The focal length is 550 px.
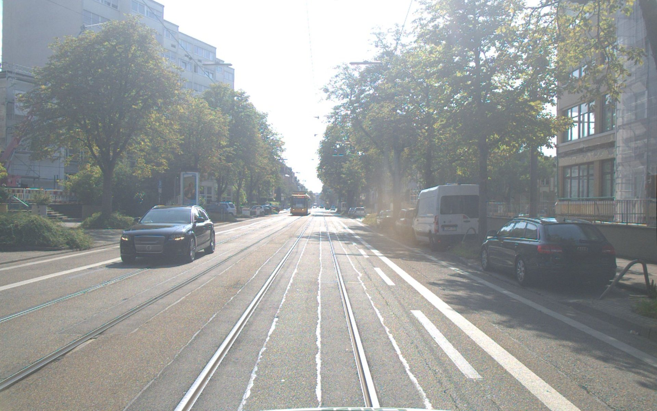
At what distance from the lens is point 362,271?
42.3 feet

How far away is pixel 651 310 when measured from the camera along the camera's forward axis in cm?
812

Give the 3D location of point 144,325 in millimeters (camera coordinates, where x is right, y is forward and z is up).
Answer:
(-2337, 6828, -1452)

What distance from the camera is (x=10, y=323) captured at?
694 cm

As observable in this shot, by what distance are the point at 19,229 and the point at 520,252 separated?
48.9 feet

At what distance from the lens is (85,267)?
43.4 ft

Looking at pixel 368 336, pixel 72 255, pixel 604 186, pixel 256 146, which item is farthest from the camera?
pixel 256 146

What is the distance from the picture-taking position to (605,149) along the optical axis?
35.8 m

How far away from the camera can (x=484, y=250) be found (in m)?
15.1

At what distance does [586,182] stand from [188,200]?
3029 centimetres

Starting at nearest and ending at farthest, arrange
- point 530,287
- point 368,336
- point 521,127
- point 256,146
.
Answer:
point 368,336
point 530,287
point 521,127
point 256,146

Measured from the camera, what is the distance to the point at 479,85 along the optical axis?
17.2m

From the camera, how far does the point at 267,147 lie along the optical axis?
74088 millimetres

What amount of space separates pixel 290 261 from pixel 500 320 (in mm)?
8187

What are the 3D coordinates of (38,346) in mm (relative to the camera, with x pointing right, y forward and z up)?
(-3129, 5854, -1454)

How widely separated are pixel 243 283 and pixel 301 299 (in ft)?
6.81

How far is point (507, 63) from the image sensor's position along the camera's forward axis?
1141 cm

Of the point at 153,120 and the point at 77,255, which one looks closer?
the point at 77,255

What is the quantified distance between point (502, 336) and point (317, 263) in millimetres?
8426

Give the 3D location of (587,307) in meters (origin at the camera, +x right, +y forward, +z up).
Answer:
(4.22, 9.19, -1.66)

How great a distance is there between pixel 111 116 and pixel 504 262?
69.3 ft

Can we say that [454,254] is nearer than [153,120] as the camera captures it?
Yes

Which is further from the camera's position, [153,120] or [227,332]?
[153,120]
